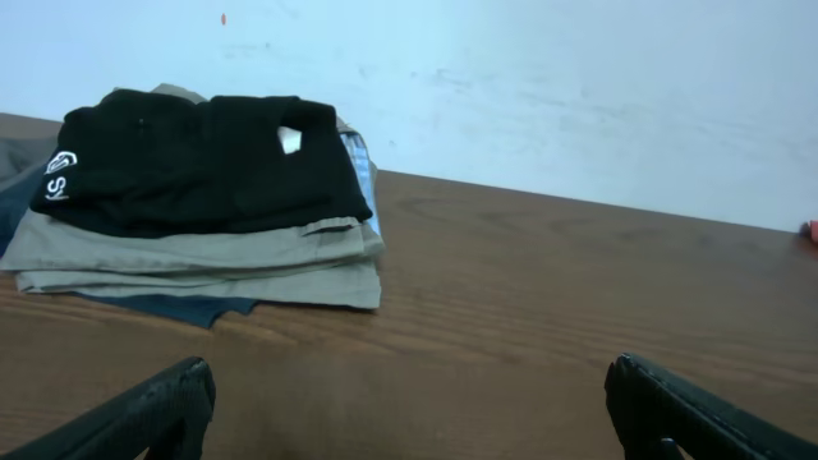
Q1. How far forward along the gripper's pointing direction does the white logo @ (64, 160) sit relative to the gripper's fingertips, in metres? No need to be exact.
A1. approximately 0.21 metres

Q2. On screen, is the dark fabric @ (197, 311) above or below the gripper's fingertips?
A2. above

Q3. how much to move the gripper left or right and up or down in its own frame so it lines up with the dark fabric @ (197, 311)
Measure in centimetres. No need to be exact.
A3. 16 centimetres left and 12 centimetres down

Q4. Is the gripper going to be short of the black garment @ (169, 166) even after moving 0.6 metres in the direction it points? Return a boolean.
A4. false

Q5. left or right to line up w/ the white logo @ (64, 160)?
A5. left

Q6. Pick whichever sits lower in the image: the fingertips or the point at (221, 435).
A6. the point at (221, 435)

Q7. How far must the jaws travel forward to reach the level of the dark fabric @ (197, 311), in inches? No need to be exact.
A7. approximately 7 inches

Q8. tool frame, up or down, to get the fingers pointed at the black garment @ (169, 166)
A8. down

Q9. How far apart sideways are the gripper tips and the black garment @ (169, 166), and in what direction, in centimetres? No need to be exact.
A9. 19 centimetres left

